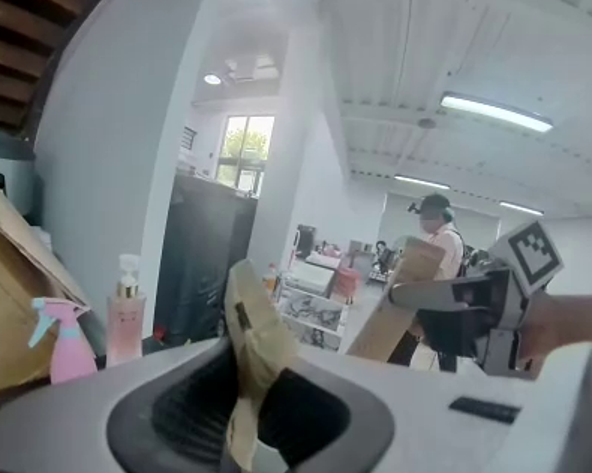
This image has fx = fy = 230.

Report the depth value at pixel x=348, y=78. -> 2.44 m
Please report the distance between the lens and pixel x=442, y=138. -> 3.37 m
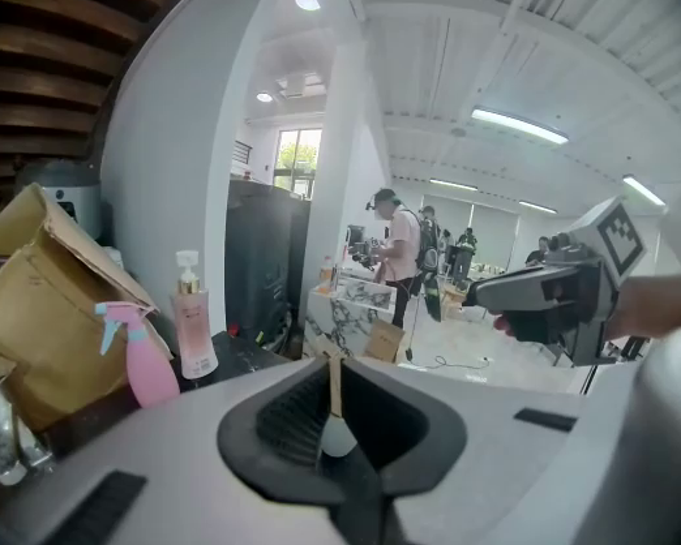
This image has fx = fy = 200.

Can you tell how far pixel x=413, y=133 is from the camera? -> 2.95 m
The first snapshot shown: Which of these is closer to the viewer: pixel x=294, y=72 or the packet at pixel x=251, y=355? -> the packet at pixel x=251, y=355
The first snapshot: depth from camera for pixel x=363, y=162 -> 4.73 m
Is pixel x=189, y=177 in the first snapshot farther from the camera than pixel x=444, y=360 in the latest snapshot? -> no
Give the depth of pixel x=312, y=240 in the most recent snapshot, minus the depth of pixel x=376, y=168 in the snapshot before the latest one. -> -3.27 m
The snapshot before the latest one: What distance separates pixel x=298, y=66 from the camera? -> 1.38 m
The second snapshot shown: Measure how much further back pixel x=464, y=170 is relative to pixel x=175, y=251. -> 3.13 m
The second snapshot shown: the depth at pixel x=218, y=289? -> 0.71 m
